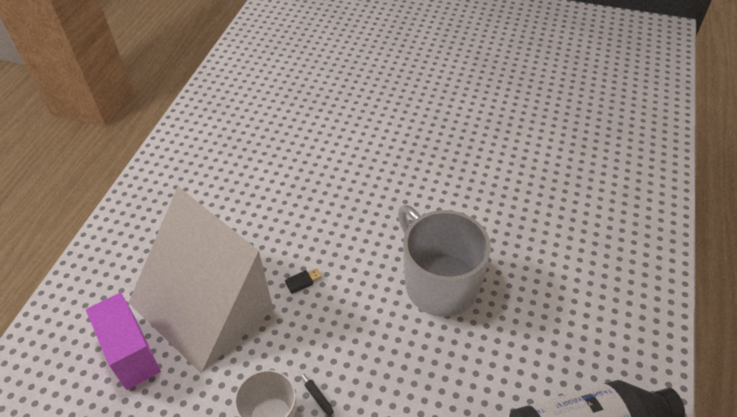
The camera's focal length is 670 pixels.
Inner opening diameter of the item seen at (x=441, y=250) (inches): 3.2
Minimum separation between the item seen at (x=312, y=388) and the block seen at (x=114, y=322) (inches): 5.7
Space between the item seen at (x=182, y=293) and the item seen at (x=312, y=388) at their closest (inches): 3.2
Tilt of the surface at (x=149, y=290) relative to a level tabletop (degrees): 47
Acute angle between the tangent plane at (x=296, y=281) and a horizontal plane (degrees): 1
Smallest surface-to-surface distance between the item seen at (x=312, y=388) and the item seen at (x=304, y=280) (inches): 3.9
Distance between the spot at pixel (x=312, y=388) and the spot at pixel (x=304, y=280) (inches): 5.1
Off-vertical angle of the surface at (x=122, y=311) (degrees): 90
